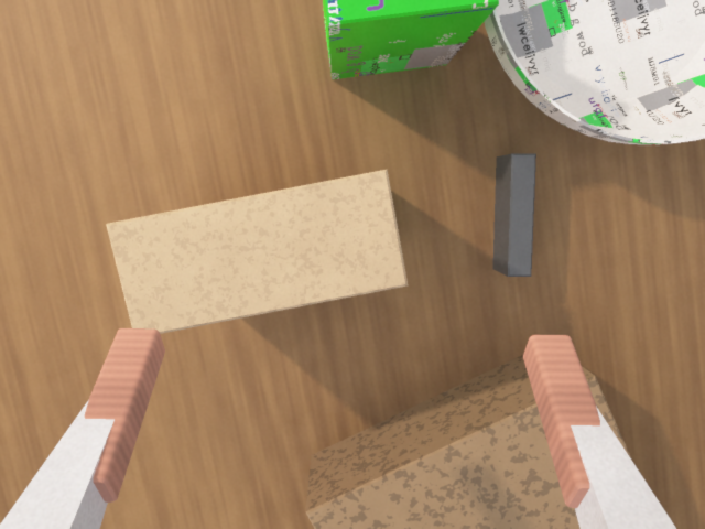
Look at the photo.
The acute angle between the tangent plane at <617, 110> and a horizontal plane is 38 degrees.
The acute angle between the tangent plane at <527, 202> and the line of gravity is 89 degrees.
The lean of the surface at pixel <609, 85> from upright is 90 degrees.
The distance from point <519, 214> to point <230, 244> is 13.3 cm.
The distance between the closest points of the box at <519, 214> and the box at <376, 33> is 4.9 cm.
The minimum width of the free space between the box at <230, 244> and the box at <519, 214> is 5.3 cm.
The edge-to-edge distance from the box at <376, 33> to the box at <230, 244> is 4.6 cm.
